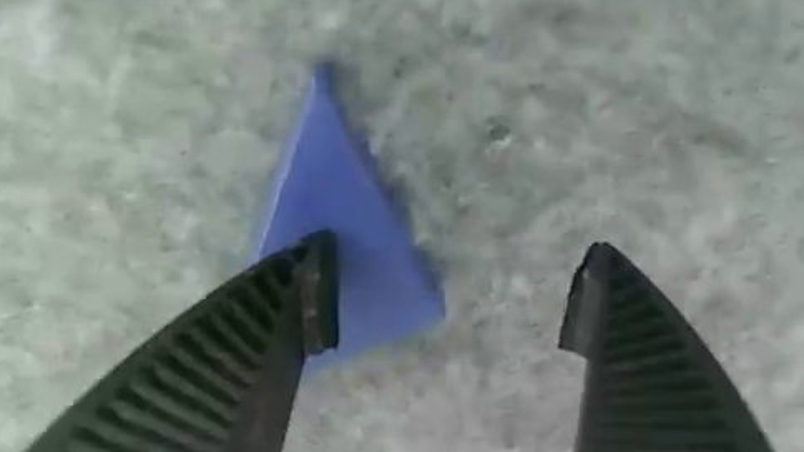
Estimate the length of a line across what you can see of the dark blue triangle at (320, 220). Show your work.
True size ≈ 2.5 cm
Edges: (258, 250), (388, 188)
Apparent size = √((388 − 258)² + (250 − 188)²) = 144 px
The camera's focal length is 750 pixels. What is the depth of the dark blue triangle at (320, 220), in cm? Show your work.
Depth = focal length × true size ÷ apparent size = 750 × 2.5 ÷ 144 = 13.0 cm
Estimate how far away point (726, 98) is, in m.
0.12
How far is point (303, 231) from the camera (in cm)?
12.7
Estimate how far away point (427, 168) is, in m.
0.12
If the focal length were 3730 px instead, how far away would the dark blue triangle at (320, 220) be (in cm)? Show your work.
Depth = focal length × true size ÷ apparent size = 3730 × 2.5 ÷ 144 = 64.8 cm
